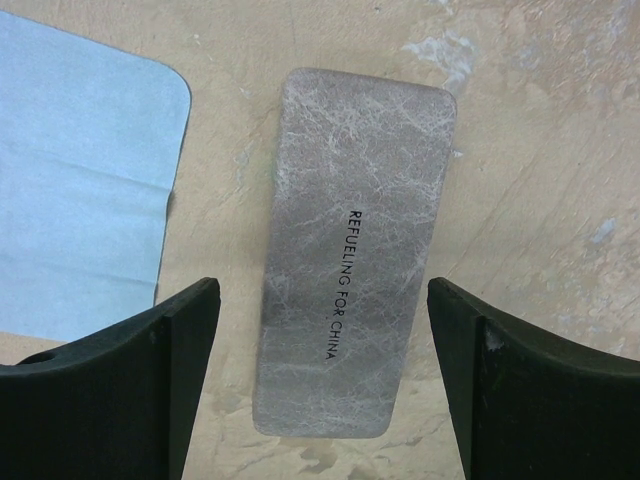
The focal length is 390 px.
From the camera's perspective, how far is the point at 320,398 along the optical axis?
0.176 meters

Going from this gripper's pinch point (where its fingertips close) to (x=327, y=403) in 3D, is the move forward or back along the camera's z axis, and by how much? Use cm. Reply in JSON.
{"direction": "forward", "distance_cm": 2.7}

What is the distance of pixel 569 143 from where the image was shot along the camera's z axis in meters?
0.188

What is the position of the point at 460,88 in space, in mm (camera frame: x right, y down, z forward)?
(60, -70, 175)

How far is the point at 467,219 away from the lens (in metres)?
0.195

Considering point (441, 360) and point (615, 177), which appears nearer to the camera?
point (441, 360)

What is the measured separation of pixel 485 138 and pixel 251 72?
110 mm

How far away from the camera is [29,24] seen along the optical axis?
14.8 cm

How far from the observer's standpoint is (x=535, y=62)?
175 millimetres

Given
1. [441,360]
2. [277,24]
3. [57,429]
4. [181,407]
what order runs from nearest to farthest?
[57,429] < [181,407] < [441,360] < [277,24]

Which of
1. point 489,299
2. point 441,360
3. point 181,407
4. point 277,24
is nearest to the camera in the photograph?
point 181,407

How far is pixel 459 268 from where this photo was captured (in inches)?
7.97

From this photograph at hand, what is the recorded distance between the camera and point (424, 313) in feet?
0.680

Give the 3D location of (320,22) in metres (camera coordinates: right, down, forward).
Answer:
(-0.002, -0.091, 0.160)

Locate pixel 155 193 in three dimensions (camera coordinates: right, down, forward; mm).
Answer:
(-76, -23, 173)

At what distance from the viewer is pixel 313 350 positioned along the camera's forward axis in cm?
16.7

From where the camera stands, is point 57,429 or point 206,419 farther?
point 206,419

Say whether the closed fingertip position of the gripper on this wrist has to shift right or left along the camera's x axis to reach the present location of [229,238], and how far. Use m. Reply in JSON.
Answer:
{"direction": "left", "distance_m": 0.044}

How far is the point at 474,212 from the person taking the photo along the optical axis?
19.4 centimetres

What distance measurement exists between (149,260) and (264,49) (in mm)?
107

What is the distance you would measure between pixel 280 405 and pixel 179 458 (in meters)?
0.069

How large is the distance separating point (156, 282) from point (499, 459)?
0.158m

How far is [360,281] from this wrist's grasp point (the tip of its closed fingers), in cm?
1.7

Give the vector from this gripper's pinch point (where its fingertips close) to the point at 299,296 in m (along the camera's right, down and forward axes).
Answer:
(-0.010, 0.005, 0.008)

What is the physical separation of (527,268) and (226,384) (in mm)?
171

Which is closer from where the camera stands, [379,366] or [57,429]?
[57,429]
